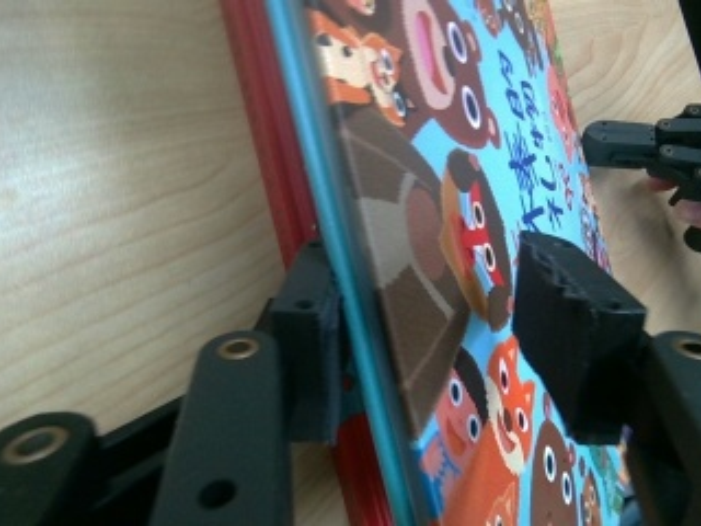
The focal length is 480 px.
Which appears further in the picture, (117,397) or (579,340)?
(117,397)

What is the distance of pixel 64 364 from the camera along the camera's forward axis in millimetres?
137

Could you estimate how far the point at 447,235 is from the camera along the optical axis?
116 mm

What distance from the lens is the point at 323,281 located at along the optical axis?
0.086 metres

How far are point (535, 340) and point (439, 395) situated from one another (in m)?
0.024

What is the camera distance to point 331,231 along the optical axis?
89 millimetres

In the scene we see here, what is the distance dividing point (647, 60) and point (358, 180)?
15.94 inches

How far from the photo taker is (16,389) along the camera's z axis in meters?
0.131

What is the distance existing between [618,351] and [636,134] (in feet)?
0.842

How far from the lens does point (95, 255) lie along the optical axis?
14.4cm

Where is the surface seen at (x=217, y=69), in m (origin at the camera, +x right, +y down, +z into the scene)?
(-0.046, -0.068, 0.171)

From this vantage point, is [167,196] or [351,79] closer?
[351,79]

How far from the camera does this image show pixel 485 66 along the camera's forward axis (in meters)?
0.175

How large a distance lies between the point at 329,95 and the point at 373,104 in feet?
0.040

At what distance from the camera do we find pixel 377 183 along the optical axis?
93 mm

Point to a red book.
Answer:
[277, 165]

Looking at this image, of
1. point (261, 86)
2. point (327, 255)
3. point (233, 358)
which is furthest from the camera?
point (261, 86)

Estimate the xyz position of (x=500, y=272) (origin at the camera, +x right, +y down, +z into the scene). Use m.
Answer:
(0.048, 0.003, 0.148)
